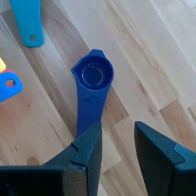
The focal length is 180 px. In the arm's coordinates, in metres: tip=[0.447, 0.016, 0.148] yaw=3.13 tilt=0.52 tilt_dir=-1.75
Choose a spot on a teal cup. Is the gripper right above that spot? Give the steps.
Teal cup: pixel (29, 19)
Going straight down, the gripper lands at: (100, 126)
Gap right in the image ~ -0.104 m
Gap up in the image ~ 0.150 m
Image right, in the arm's axes = (cos(yaw), sin(yaw)) = (cos(3.13), sin(3.13)) = (-1.000, 0.012)
Image up, in the arm's axes = (-sin(yaw), cos(yaw)) = (-0.012, -1.000)
Move = gap right * image right + gap up * image up = -0.104 * (-1.000, 0.012) + 0.150 * (-0.012, -1.000) = (0.102, -0.151) m
Target = tip + move = (0.447, 0.016) + (0.102, -0.151) = (0.549, -0.135) m
Distance to move = sqrt(0.102**2 + (-0.151)**2) = 0.182 m
Lined up (within 0.02 m)? 0.182 >= 0.02, so no
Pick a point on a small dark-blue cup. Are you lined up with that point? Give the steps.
Small dark-blue cup: pixel (92, 76)
Going straight down, the gripper lands at: (100, 126)
Gap right in the image ~ -0.014 m
Gap up in the image ~ 0.073 m
Image right, in the arm's axes = (cos(yaw), sin(yaw)) = (cos(3.13), sin(3.13)) = (-1.000, 0.012)
Image up, in the arm's axes = (-sin(yaw), cos(yaw)) = (-0.012, -1.000)
Move = gap right * image right + gap up * image up = -0.014 * (-1.000, 0.012) + 0.073 * (-0.012, -1.000) = (0.013, -0.073) m
Target = tip + move = (0.447, 0.016) + (0.013, -0.073) = (0.460, -0.057) m
Distance to move = sqrt(0.013**2 + (-0.073)**2) = 0.074 m
Lined up (within 0.02 m)? 0.074 >= 0.02, so no
